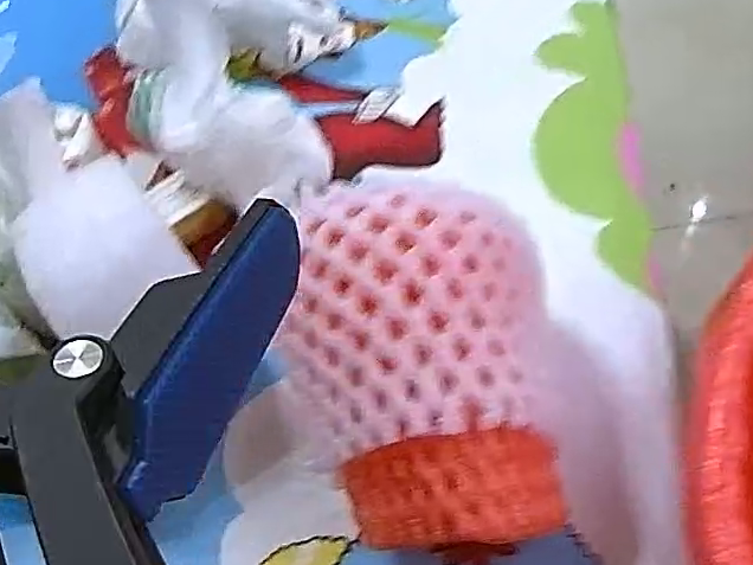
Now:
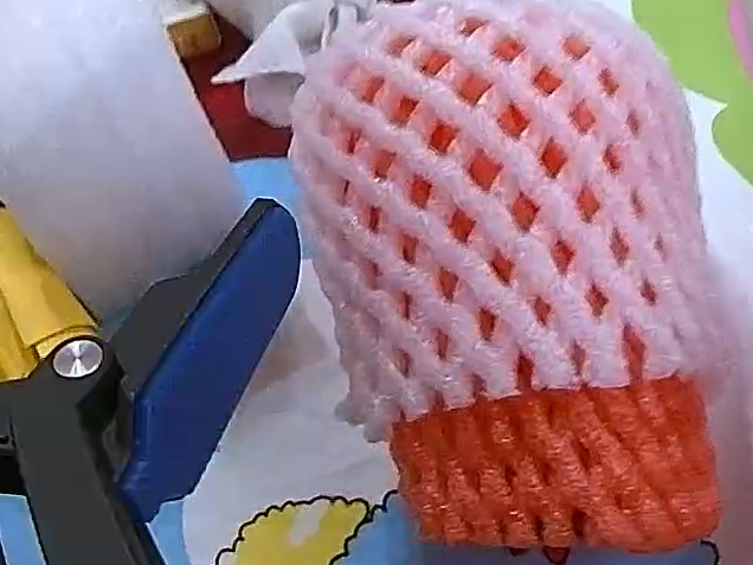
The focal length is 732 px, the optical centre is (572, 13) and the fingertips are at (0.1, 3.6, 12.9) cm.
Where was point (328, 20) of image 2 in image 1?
[294, 195]
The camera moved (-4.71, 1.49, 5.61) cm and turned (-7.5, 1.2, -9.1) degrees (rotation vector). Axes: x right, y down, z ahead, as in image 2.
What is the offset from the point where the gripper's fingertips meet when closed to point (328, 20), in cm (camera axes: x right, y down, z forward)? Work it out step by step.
Same point in image 1: (294, 195)
Lens distortion: too large to triangulate
Estimated depth ≈ 19.8 cm
Right of the camera ≈ -6.9 cm
Down from the camera ≈ 0.2 cm
From the fingertips = (right, down, depth) − fingertips = (-6.9, 0.2, 19.8) − (0.1, 3.6, 12.9) = (-7.0, -3.4, 6.9) cm
Between the fingers? no
